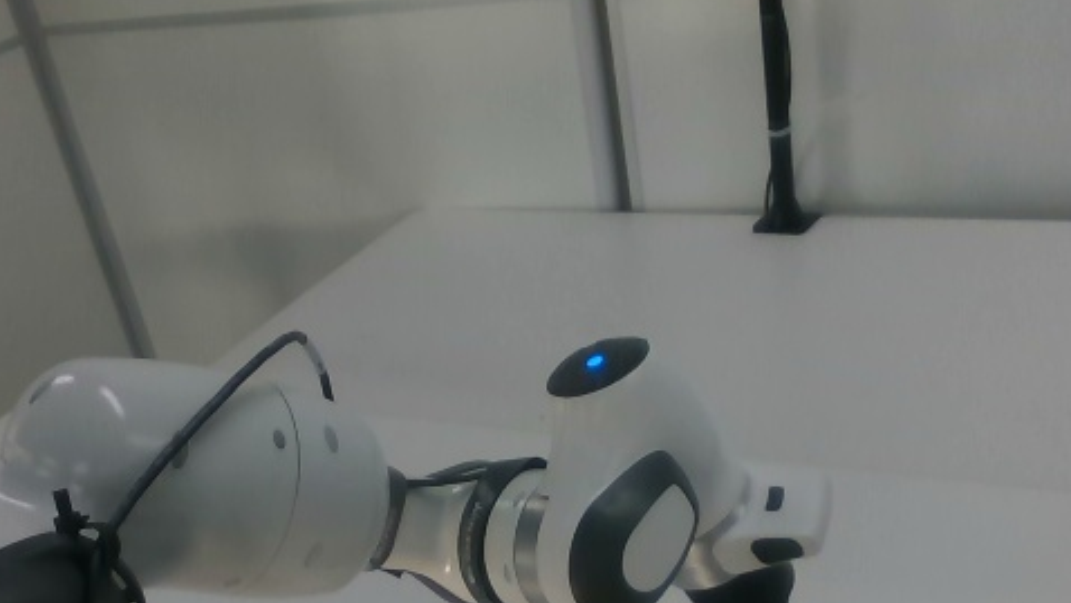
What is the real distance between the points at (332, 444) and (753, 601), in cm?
39.1
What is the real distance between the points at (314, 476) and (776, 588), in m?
0.413
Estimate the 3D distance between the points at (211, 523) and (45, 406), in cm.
8.7
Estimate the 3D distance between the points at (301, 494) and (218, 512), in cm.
4.1
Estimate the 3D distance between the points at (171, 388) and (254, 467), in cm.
5.1
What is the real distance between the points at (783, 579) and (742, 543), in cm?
7.2
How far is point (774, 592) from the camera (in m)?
0.934
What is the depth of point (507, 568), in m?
0.834
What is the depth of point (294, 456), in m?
0.634
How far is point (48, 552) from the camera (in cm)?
54.4
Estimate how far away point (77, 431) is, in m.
0.579
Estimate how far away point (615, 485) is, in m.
0.810
